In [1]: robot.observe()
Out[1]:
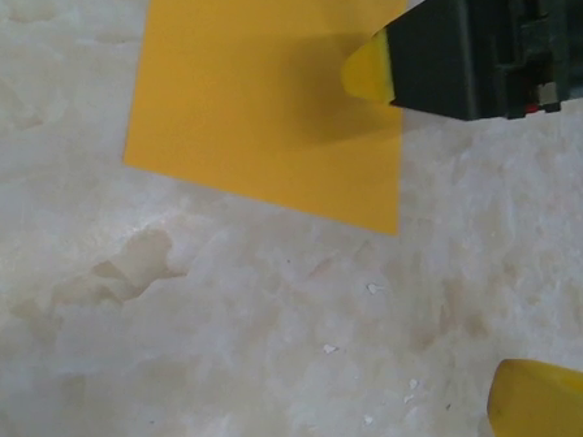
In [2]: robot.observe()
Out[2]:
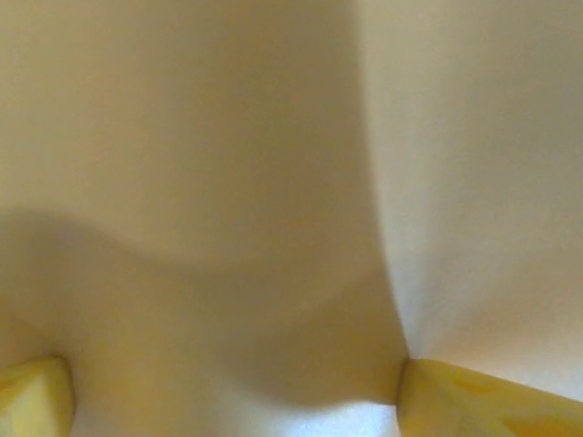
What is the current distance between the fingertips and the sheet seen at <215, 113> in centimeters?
5.1
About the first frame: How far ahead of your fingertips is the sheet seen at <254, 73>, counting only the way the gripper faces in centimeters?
21.6
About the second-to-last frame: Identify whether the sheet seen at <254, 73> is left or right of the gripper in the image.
right
